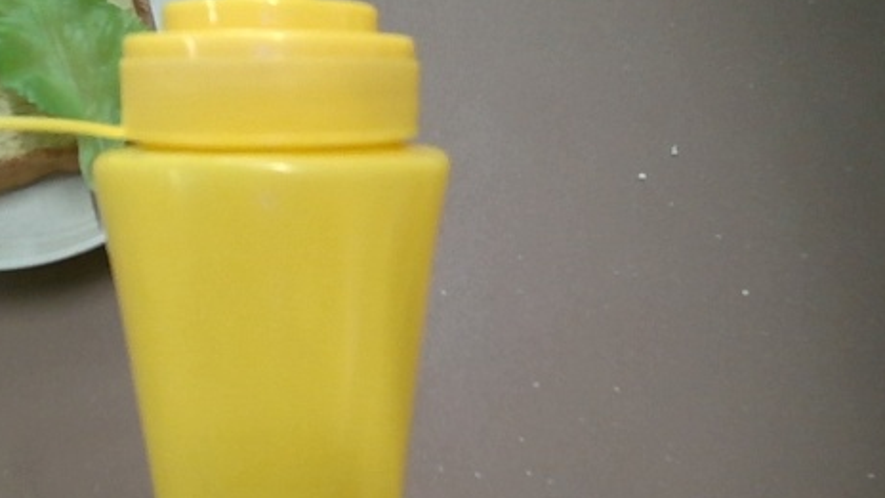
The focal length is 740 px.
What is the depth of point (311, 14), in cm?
6.8
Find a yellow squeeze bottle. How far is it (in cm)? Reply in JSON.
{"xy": [269, 203], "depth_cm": 6.5}
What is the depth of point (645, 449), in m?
0.295
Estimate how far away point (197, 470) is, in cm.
7.7
